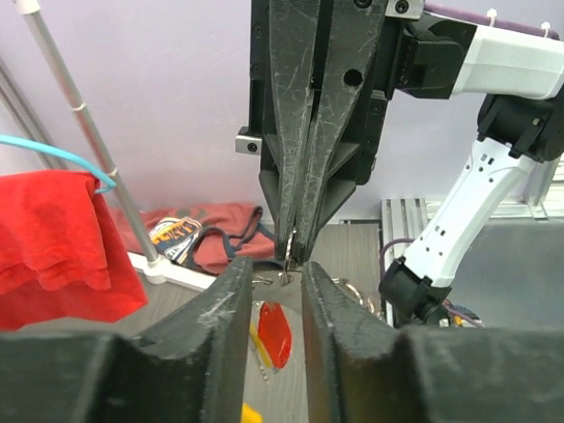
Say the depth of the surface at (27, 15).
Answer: approximately 48.7 cm
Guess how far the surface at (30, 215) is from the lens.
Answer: approximately 43.8 cm
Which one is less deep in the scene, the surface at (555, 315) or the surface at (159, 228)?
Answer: the surface at (555, 315)
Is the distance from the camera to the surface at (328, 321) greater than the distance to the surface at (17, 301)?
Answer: nope
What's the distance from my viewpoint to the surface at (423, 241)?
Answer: approximately 53.9 cm
